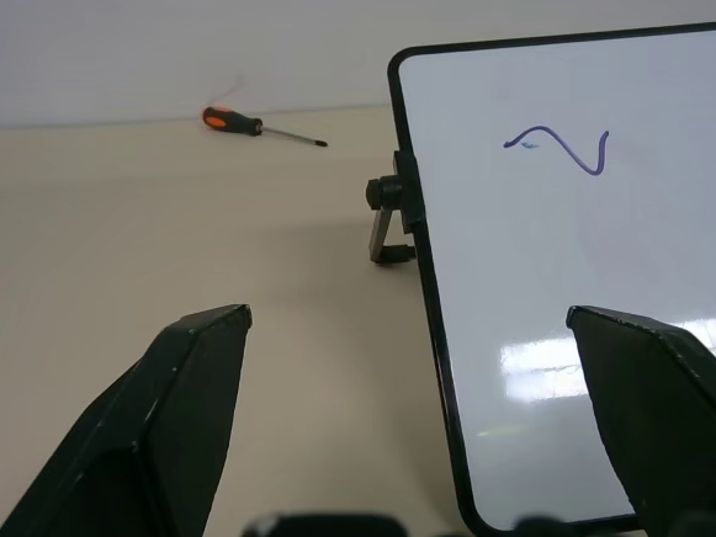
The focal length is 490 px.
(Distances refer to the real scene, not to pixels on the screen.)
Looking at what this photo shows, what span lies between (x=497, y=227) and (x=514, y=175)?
0.025 meters

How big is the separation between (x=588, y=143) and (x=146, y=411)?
0.641 ft

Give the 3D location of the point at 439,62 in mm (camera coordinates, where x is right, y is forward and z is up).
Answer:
(35, 210, 90)

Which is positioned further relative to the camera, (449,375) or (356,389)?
(356,389)

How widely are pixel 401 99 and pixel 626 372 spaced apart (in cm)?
15.4

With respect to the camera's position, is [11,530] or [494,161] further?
[494,161]

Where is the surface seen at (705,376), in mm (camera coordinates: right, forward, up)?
(49, 66, -15)

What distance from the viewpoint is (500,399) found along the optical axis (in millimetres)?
159

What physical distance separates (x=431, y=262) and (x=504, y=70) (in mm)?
97

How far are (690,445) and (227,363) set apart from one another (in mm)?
75

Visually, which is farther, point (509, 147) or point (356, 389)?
point (356, 389)

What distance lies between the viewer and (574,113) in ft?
0.665

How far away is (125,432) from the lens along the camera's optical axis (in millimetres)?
60

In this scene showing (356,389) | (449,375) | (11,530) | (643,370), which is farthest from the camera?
(356,389)

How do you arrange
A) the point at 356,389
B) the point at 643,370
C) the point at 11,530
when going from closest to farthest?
1. the point at 11,530
2. the point at 643,370
3. the point at 356,389

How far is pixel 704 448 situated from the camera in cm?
6.3

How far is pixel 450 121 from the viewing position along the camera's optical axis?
0.200 meters

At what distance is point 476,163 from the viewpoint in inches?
7.61

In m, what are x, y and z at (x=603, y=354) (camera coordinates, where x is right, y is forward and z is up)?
(0.046, 0.089, -0.016)

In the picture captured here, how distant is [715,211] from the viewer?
0.189 meters

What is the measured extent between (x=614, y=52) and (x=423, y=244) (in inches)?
5.14

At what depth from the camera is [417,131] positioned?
198mm

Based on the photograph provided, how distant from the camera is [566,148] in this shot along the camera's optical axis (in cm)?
19.7
